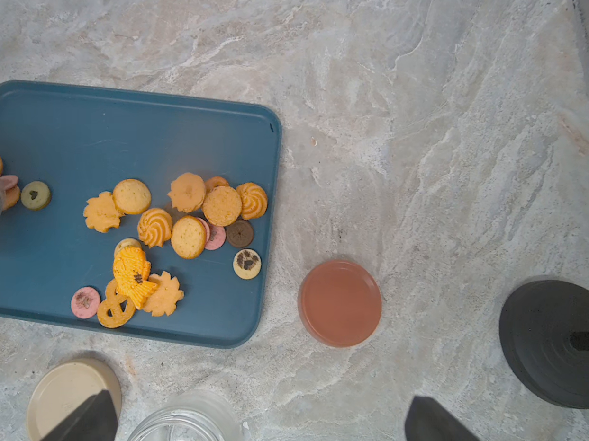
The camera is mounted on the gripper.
Input: Does the width of the round tan lid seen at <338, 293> fall short of 11 cm?
Output: yes
Input: To get the blue tray seen at <76, 137> over to the round tan lid, would it have to go right or left in the image?
Output: right
Input: In the picture, does the path from the blue tray seen at <76, 137> to the round tan lid go down or up?
Output: down
